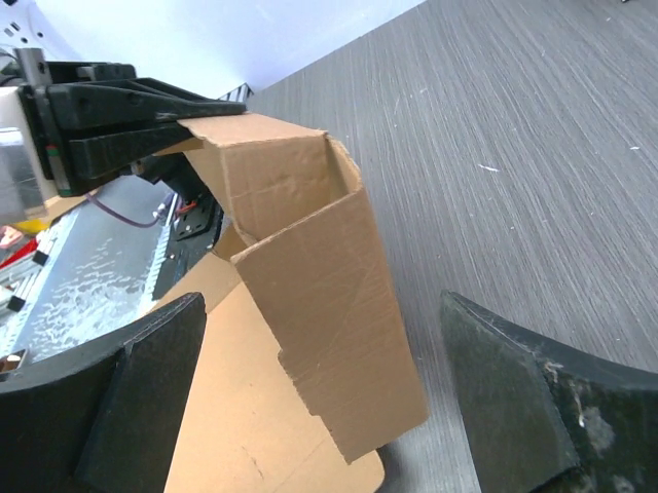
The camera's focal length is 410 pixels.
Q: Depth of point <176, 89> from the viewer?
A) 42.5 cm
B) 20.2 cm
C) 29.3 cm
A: C)
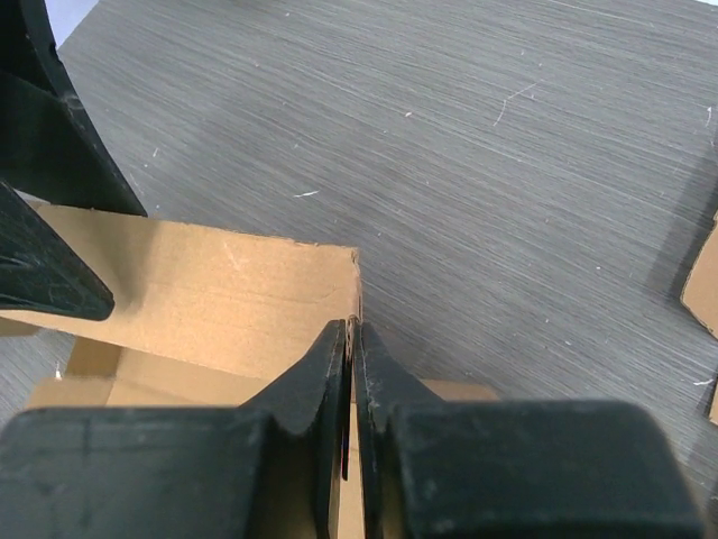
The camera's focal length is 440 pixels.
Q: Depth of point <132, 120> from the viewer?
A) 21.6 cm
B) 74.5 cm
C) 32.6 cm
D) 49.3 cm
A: D)
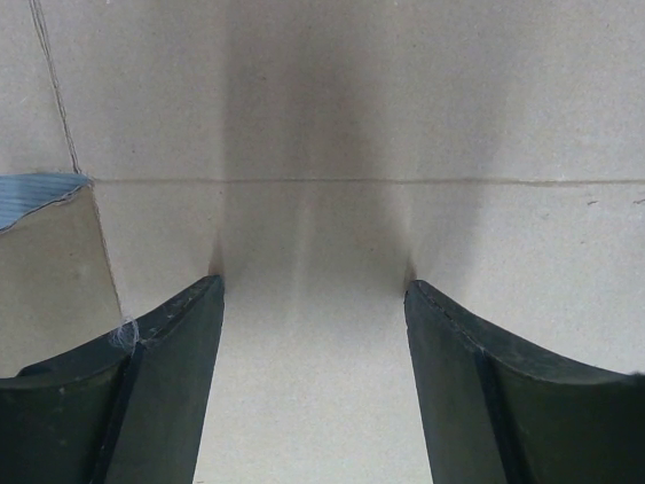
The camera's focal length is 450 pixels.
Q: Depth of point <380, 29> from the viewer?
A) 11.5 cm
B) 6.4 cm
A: A)
